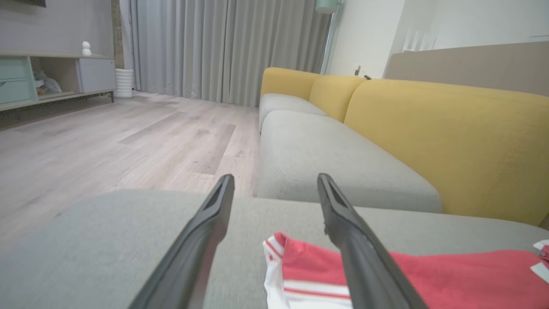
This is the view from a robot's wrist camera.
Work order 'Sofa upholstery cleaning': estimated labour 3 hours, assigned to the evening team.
Question: Estimate the camera's range to the point at (x=158, y=54). Measure in m. Answer in JSON.
Answer: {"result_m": 3.17}

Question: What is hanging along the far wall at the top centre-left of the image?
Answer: Long grey curtains are hanging there.

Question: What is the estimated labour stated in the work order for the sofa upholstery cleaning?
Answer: 3 hours

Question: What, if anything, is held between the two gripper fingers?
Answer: The gripper fingers are open and nothing is held between them.

Question: I need to know: is the point at (x=181, y=12) nearer the camera than the point at (x=423, y=71) is? Answer in JSON.
Answer: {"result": false}

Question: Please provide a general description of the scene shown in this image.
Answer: The image shows an indoor living area with pale wood-look flooring and a sofa with grey seats and yellow backs. A red and white piece of fabric lies on the grey upholstery in the foreground, near two dark gripper fingers. A low cabinet stands on the left, and grey curtains cover the far side of the room.

Question: As seen in the photo, which lies farther from the camera: the point at (x=333, y=43) or the point at (x=85, y=52)? Answer in JSON.
Answer: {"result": "point at (x=333, y=43)"}

Question: i need the depth for the yellow backrest at (x=450, y=142)
Measure in m. Answer in JSON.
Answer: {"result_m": 0.71}

